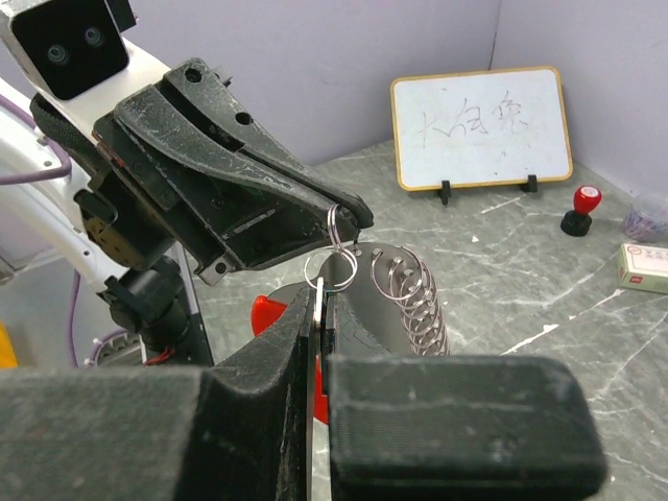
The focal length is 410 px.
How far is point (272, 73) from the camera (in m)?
0.699
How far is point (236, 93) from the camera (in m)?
0.694
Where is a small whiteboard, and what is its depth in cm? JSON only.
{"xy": [483, 127], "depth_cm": 72.1}
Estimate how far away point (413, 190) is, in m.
0.715
